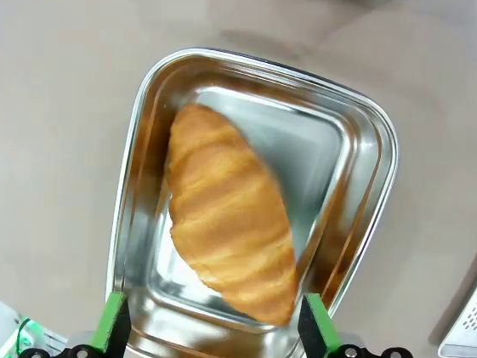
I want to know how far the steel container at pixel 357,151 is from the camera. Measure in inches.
6.5 in

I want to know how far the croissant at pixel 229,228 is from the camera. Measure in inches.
6.3 in

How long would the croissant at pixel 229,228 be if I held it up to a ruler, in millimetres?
132 mm

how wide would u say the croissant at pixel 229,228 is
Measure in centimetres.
6.6 cm

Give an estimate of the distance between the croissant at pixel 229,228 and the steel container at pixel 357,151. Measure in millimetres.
86 mm

